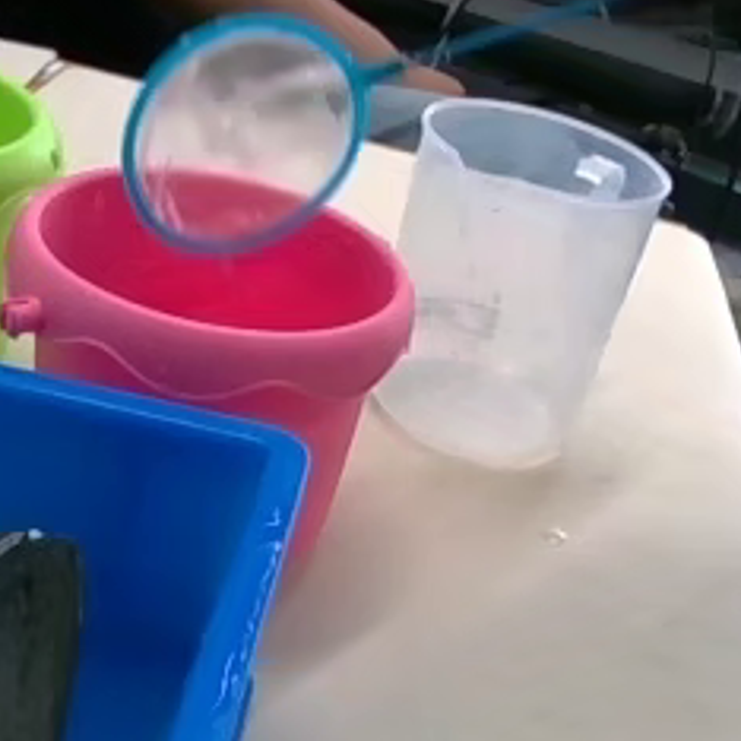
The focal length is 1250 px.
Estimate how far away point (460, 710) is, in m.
0.328
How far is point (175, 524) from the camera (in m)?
0.293
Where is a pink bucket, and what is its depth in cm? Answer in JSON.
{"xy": [182, 340], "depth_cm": 29.4}
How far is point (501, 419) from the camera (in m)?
0.441
